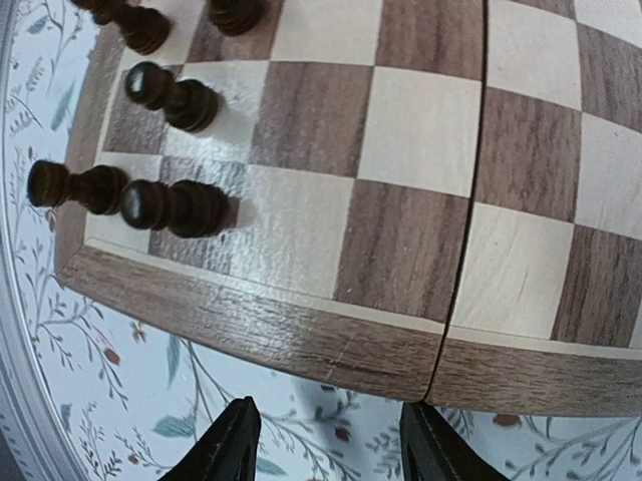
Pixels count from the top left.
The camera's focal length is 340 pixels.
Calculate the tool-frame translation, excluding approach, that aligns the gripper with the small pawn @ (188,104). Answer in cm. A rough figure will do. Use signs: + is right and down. [-4, -8]
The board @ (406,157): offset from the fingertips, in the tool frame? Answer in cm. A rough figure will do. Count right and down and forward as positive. [2, -7, 1]
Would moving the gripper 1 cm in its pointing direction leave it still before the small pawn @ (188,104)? yes
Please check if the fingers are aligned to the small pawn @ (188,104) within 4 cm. no
